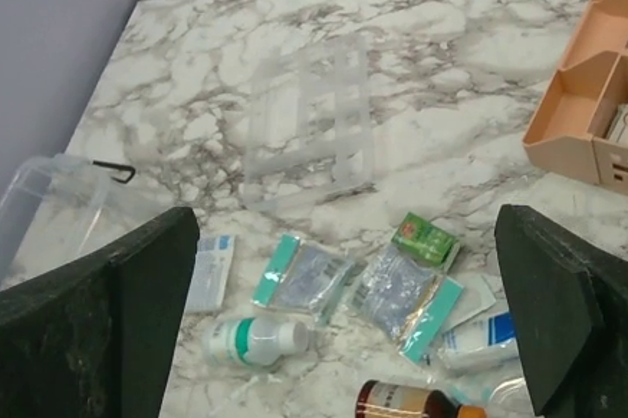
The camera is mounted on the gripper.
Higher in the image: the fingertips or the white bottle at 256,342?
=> The fingertips
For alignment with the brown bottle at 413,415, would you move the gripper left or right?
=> Right
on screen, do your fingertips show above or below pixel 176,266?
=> Above
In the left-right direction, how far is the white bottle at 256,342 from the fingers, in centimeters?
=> 9.8 cm left
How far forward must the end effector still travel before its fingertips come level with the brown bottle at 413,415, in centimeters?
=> Roughly 3.3 cm
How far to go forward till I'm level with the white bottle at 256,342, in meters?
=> Roughly 0.111 m
